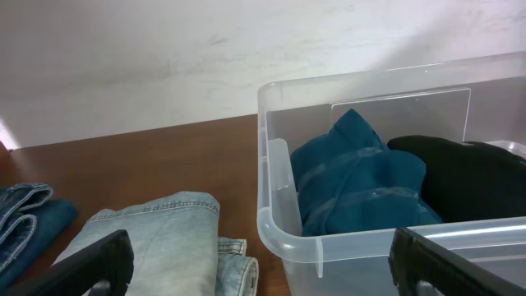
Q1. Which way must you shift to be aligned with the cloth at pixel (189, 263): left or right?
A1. left

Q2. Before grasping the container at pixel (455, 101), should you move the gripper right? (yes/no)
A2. yes

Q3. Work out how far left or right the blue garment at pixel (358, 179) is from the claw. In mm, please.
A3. right 97 mm

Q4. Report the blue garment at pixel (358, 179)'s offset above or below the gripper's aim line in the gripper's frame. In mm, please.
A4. down 75 mm

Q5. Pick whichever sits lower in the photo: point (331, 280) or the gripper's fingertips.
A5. point (331, 280)

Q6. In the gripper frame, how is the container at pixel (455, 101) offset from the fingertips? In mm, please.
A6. right 270 mm, down 32 mm and forward 294 mm

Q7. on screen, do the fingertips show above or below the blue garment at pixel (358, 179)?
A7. below

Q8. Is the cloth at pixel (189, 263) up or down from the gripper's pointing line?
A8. down

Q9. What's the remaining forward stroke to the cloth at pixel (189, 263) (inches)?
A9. ~4.0 in

